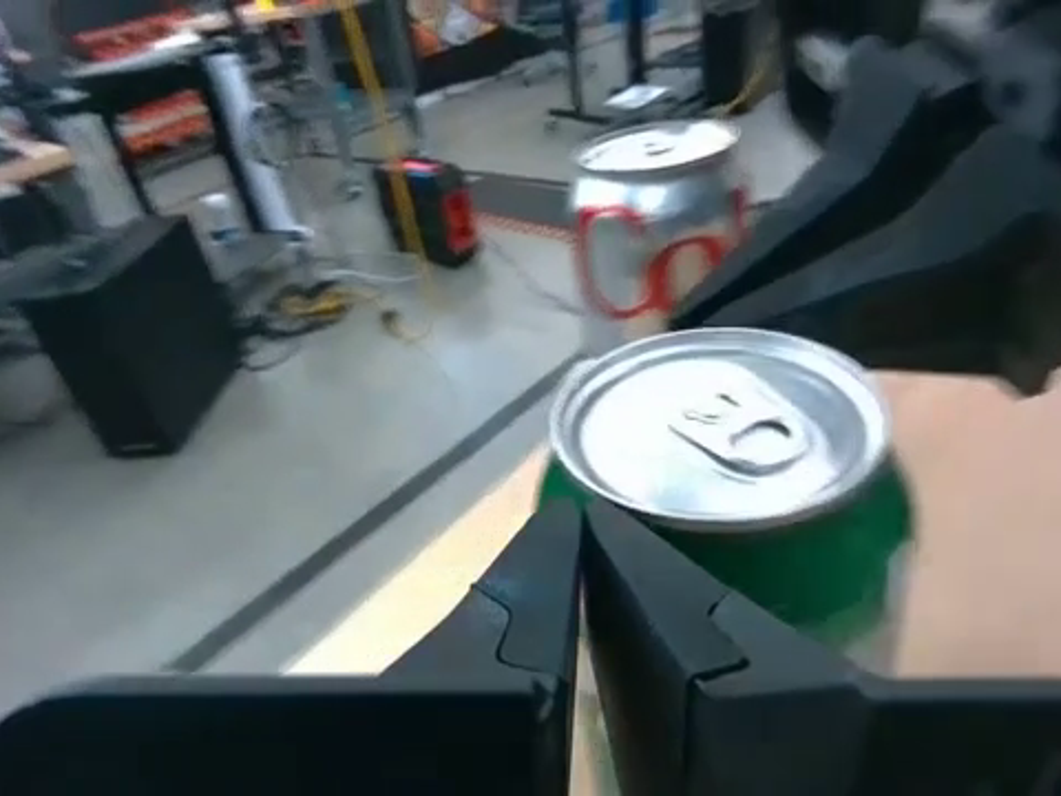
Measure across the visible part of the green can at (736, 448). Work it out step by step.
Physical size ≈ 6.4 cm
Opposite edges: (579, 367), (909, 538)
Size in pixels = √((909 − 579)² + (538 − 367)²) = 372 px
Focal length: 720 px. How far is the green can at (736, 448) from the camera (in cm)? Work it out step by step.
Distance = focal length × physical size / size in pixels = 720 × 6.4 / 372 = 12.4 cm
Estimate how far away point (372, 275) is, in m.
3.03
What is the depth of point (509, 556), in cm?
8.4
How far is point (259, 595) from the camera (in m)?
1.65
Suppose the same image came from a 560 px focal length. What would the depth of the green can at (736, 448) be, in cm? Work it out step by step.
Distance = focal length × physical size / size in pixels = 560 × 6.4 / 372 = 9.6 cm
